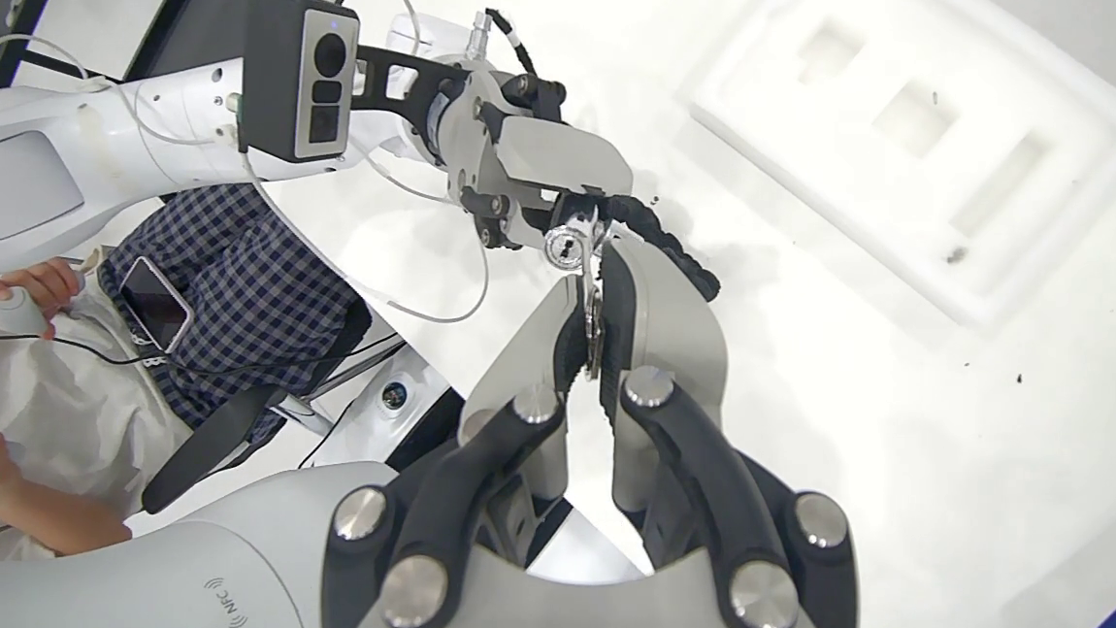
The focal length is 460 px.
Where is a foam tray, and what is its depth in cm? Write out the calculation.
Position in the image: (741, 70)
Edges: (837, 227), (1003, 15)
Size in the image = sqrt((1003 - 837)^2 + (227 - 15)^2) = 269 px
True size ≈ 21.9 cm
Depth = focal length * true size / size in the image = 460 * 21.9 / 269 = 37.4 cm
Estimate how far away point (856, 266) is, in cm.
40.9
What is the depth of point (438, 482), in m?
0.071
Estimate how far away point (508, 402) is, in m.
0.088
